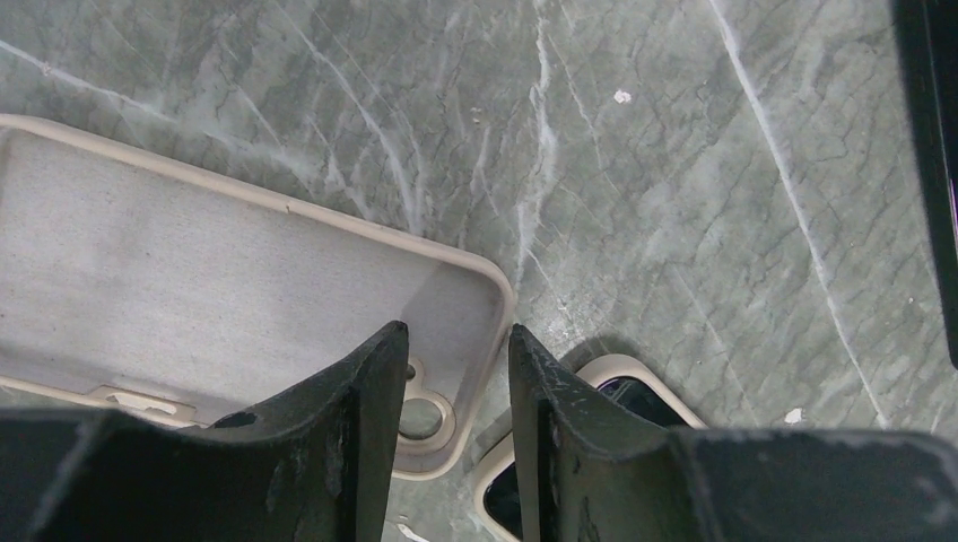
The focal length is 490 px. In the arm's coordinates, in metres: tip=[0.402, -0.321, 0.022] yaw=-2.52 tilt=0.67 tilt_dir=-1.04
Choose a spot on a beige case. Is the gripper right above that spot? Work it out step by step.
Beige case: pixel (194, 287)
Spot straight below the gripper: (457, 323)
Gap right in the image ≈ -0.080 m
Gap up in the image ≈ 0.013 m
Image right, in the arm's axes = (cos(yaw), sin(yaw)) = (cos(-2.52), sin(-2.52)) = (-0.813, -0.582)
Image up, in the arm's axes = (-sin(yaw), cos(yaw)) = (0.582, -0.813)
Move = gap right · image right + gap up · image up = -0.080 · (-0.813, -0.582) + 0.013 · (0.582, -0.813) = (0.073, 0.036) m
Goal = tip + move = (0.402, -0.321) + (0.073, 0.036) = (0.475, -0.285) m
Length of the move = √(0.073² + 0.036²) = 0.081 m
Lined up (within 0.02 m)? 0.081 ≥ 0.02, so no
